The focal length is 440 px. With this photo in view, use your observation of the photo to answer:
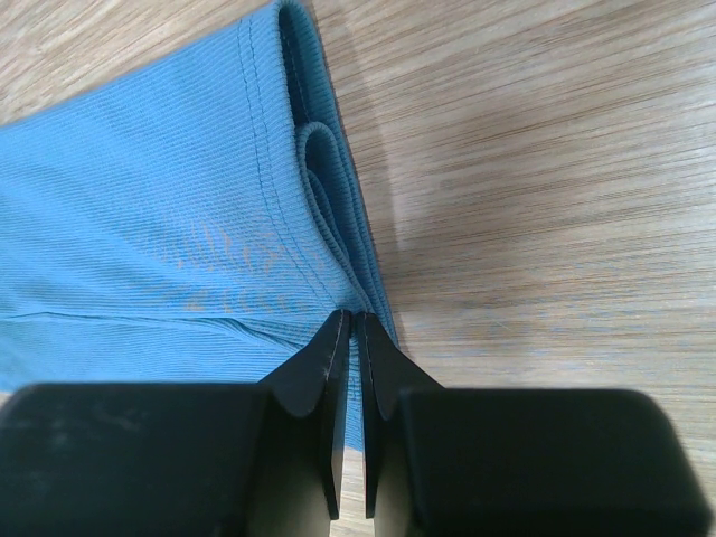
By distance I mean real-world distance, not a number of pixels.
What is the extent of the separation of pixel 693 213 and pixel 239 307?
150 mm

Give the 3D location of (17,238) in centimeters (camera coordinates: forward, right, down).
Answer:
(23.0, -18.2, -1.6)

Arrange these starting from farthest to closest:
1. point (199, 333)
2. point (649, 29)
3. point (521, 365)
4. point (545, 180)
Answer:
1. point (199, 333)
2. point (521, 365)
3. point (545, 180)
4. point (649, 29)

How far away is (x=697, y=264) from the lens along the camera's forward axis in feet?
0.357

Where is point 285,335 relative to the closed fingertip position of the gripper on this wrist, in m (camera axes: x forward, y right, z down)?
(0.024, -0.026, 0.009)

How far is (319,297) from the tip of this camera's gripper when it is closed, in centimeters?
1.6

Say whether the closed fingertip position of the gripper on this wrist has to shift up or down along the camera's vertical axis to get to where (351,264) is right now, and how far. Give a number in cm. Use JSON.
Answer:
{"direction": "up", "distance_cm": 1.9}

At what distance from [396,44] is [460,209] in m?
0.049

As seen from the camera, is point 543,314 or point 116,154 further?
point 116,154

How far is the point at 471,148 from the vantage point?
0.121 m

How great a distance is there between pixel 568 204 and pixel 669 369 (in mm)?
56

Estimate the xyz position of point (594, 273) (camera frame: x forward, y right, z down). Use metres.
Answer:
(0.121, 0.065, 0.002)

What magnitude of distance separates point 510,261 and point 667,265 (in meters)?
0.039

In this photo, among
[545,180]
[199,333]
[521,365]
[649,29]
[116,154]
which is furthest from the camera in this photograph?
[199,333]

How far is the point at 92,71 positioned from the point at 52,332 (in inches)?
6.56

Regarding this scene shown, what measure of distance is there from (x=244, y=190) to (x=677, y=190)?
4.93 inches

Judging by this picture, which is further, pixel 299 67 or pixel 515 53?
pixel 299 67

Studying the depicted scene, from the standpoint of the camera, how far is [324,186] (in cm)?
14.2

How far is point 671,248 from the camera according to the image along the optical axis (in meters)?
0.110

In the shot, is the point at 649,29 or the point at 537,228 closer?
the point at 649,29

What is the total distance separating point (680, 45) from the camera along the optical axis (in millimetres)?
93

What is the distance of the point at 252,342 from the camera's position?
185 mm

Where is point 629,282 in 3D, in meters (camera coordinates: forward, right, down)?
(0.118, 0.073, 0.004)

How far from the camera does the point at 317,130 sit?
0.431 feet

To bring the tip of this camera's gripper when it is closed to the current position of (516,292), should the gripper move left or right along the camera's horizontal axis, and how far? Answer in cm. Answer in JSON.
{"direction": "right", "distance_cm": 5.0}

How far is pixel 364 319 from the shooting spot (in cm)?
13.2

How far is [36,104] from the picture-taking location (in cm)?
19.4
